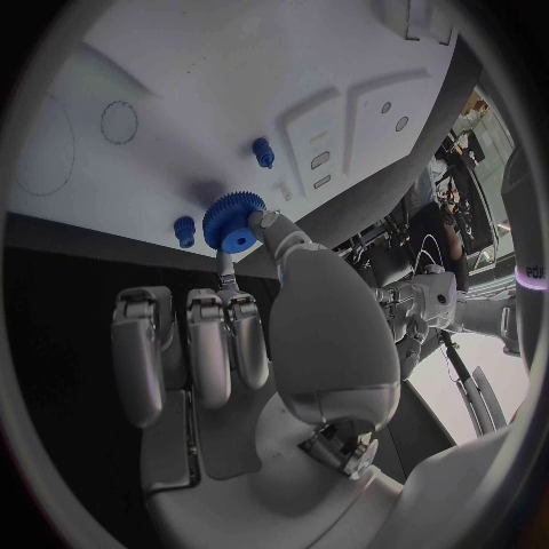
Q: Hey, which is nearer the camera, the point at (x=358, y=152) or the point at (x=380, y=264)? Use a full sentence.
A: For the point at (x=358, y=152) versus the point at (x=380, y=264), closer to the camera is the point at (x=358, y=152).
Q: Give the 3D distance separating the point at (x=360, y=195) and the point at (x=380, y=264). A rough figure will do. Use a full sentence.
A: Taking depth into account, the point at (x=360, y=195) and the point at (x=380, y=264) are 135 cm apart.
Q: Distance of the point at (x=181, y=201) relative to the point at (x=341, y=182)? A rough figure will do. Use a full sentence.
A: Measured in 3D, the distance from the point at (x=341, y=182) to the point at (x=181, y=201) is 21 cm.
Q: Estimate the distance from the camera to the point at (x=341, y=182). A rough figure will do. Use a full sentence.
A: The estimated depth of the point at (x=341, y=182) from the camera is 20 cm.
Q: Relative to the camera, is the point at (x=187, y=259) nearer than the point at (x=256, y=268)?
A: yes
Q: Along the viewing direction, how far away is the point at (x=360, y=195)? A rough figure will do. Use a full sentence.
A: Seen from the camera, the point at (x=360, y=195) lies at a depth of 28 cm.
